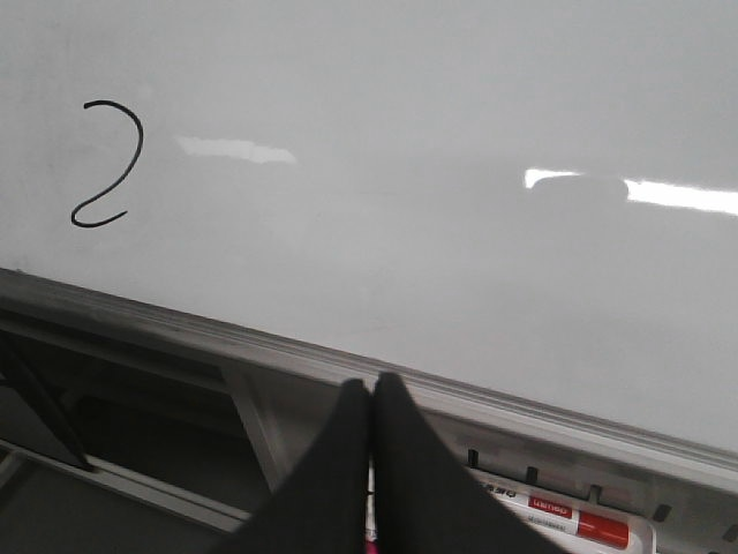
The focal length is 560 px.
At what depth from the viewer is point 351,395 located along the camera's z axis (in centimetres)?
10.3

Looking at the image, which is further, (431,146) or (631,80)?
(431,146)

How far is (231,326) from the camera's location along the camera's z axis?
332 millimetres

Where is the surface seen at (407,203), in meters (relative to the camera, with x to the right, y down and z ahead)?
(0.017, -0.031, 0.282)

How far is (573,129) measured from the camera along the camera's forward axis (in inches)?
9.83

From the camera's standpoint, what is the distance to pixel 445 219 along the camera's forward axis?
0.28 m

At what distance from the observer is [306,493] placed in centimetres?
7.4

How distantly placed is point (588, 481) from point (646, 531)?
49mm

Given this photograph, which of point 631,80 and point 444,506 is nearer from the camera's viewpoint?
point 444,506

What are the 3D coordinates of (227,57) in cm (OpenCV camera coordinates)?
(-7.9, -11.2, 30.6)

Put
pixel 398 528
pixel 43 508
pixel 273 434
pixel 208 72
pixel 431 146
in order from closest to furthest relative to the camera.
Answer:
pixel 398 528
pixel 431 146
pixel 208 72
pixel 273 434
pixel 43 508

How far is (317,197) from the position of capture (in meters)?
0.30

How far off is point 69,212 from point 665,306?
1.129ft

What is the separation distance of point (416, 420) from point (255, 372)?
25.5cm

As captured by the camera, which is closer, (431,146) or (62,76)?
(431,146)

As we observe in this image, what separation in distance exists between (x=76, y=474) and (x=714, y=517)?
2.533 ft

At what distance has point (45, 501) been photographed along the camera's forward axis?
3.934 feet

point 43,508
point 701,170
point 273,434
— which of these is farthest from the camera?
point 43,508

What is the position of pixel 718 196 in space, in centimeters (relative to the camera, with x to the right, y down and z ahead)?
(14.2, -2.8, 23.5)

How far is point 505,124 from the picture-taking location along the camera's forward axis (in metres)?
0.26

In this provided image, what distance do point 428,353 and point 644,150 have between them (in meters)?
0.14

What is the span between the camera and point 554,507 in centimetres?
38.3

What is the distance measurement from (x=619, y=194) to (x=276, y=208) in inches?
6.77
